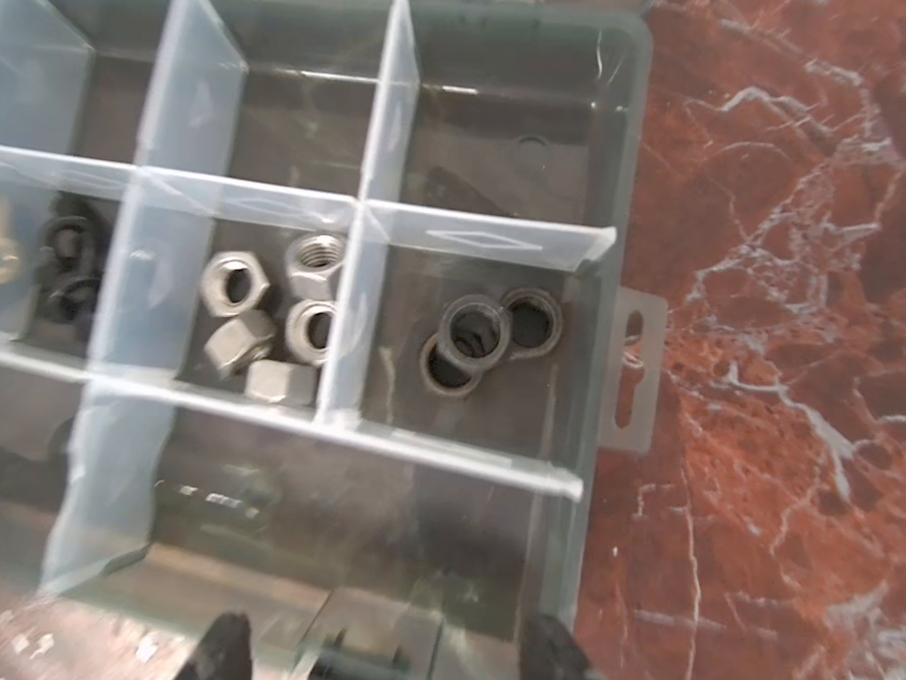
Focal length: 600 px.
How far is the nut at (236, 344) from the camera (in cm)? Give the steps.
Physical span ≈ 2.5 cm
Opposite edges: (209, 359), (273, 324)
Span in the image = √((273 - 209)² + (359 - 324)²) = 73 px
Depth = focal length × physical span / span in the image = 600 × 2.5 / 73 = 20.5 cm
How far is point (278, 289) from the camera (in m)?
0.24
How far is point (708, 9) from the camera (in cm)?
22.5
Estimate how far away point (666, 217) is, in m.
0.22
